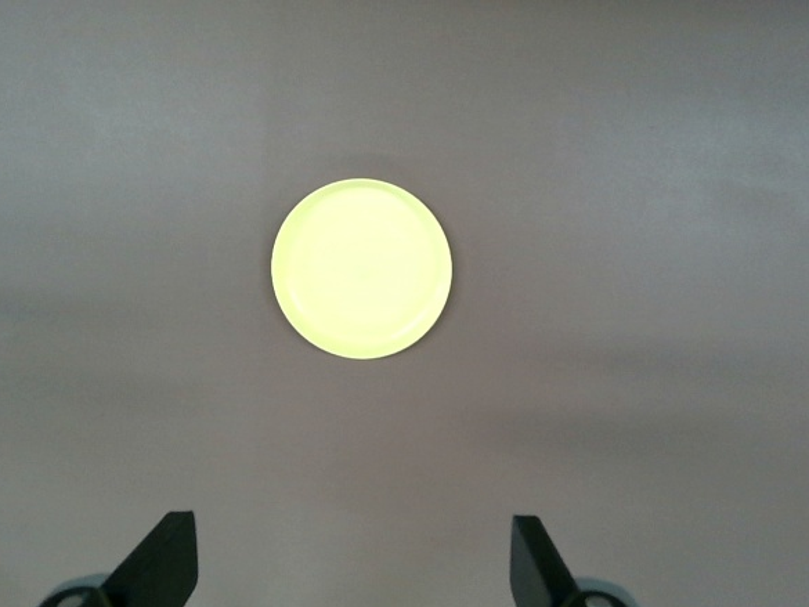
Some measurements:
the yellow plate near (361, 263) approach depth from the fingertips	40.9cm
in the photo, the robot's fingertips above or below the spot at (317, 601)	above
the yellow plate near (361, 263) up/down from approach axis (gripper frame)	up by 8.7cm
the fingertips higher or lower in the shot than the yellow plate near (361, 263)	lower
